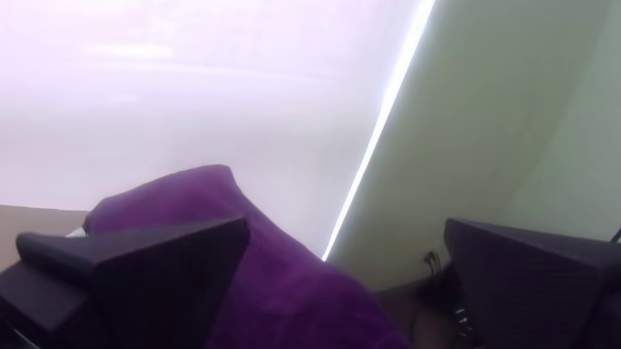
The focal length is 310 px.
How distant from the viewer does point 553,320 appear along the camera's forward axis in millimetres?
46

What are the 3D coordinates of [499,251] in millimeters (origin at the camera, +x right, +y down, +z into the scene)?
(47, 21, 67)

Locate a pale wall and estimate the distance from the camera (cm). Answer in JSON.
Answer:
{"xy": [549, 65], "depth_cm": 81.1}

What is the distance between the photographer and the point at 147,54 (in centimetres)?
46.8

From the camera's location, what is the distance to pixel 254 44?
0.527 metres

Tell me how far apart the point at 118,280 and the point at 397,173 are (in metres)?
0.872

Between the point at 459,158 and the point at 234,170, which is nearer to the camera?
the point at 234,170

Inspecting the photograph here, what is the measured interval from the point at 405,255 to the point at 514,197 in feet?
2.090

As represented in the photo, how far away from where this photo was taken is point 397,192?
36.70 inches

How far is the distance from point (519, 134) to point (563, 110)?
0.335 meters

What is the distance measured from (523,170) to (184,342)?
1475 millimetres

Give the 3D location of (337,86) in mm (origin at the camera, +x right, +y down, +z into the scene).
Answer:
(56, -184, 638)

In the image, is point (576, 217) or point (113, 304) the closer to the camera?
point (113, 304)

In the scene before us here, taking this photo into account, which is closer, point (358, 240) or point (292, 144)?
point (292, 144)

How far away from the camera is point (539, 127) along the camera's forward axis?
1.020 m

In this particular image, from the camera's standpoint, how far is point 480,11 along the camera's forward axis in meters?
0.605

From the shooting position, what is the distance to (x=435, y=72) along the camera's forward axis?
2.247ft

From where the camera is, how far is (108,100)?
1.594 feet
